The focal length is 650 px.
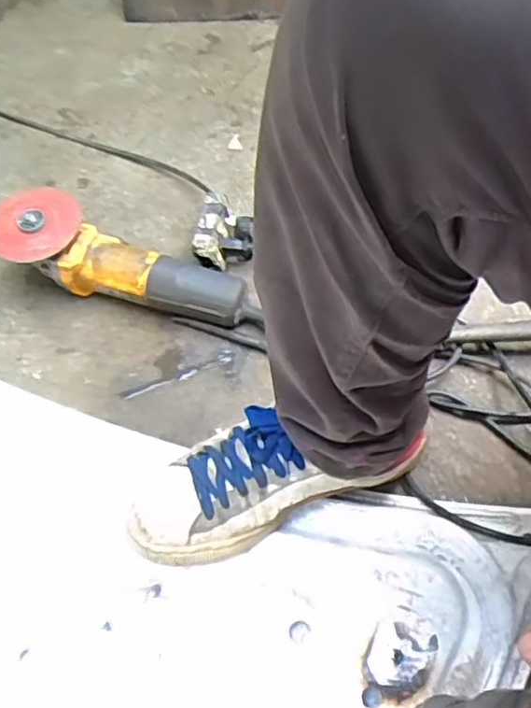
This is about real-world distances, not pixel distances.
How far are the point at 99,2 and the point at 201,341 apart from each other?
0.742m

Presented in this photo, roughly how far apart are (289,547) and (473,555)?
0.159 metres

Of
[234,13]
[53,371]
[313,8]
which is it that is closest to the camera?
[313,8]

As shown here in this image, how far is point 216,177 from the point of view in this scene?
866 millimetres

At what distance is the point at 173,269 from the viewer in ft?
2.315

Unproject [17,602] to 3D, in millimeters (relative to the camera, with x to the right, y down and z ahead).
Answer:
(-226, 226, 600)

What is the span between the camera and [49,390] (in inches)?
27.93

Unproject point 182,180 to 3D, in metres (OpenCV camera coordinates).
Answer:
(-0.112, -0.234, 0.868)

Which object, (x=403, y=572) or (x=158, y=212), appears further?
(x=158, y=212)

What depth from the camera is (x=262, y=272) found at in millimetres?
391

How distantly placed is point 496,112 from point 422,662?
1.414 feet

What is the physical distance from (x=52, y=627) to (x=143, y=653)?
0.089 meters

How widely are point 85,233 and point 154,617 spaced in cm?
41.2

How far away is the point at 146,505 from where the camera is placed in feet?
2.047

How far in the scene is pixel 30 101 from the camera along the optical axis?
3.238 ft

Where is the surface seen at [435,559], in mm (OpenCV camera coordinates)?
(147, 177, 563)

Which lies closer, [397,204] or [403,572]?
[397,204]

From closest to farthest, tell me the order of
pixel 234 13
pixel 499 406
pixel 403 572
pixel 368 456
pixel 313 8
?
pixel 313 8
pixel 368 456
pixel 403 572
pixel 499 406
pixel 234 13

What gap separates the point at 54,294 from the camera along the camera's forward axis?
0.781 m

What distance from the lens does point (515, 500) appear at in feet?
1.997

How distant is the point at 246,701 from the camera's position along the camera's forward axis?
1.722 ft

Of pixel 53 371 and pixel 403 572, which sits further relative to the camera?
pixel 53 371

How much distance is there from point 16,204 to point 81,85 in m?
0.370
